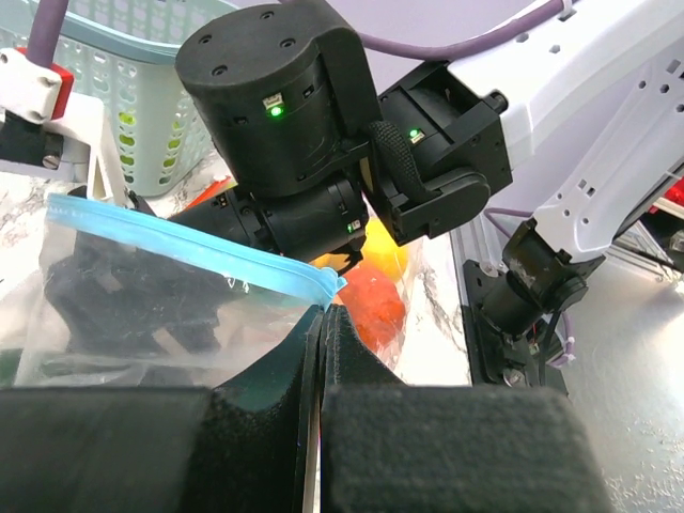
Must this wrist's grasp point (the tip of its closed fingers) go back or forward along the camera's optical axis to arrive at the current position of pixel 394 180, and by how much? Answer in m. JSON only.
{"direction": "forward", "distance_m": 0.049}

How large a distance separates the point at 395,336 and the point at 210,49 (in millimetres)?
261

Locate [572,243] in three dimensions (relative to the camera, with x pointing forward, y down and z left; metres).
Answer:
(0.389, -0.018, -0.212)

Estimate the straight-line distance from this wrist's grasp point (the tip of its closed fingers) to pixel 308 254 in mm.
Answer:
70

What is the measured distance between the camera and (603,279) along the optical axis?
0.718m

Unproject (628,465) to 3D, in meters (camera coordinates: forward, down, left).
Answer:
(0.436, 0.214, -0.298)

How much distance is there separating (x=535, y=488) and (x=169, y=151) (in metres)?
0.440

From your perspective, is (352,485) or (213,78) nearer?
(352,485)

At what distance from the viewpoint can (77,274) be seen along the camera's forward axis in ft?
0.531

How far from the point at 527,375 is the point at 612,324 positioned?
0.841ft

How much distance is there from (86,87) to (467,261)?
474 mm

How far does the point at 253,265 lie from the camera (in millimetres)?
150

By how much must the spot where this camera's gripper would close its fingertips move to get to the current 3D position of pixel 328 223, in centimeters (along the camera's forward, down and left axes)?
(5.8, -3.7, 0.1)

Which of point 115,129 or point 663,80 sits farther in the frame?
point 115,129

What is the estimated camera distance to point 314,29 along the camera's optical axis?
0.153 m

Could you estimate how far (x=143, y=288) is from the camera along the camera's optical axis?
16.2 centimetres

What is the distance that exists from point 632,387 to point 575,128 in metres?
0.387

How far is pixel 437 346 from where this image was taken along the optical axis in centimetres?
45.7

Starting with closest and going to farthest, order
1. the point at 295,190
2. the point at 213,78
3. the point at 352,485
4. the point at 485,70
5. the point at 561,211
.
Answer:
1. the point at 352,485
2. the point at 213,78
3. the point at 295,190
4. the point at 485,70
5. the point at 561,211

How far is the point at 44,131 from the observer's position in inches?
6.23

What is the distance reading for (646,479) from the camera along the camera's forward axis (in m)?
0.431

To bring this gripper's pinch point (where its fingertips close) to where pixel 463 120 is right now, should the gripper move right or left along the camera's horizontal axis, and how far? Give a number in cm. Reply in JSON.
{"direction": "right", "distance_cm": 6.4}

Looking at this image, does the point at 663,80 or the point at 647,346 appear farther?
the point at 647,346

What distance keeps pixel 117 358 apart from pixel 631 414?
56.0cm

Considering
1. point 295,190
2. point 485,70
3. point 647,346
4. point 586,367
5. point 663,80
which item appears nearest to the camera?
point 295,190

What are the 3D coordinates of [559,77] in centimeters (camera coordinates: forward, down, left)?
(20.3, -9.1, -10.5)

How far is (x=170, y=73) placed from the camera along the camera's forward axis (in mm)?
337
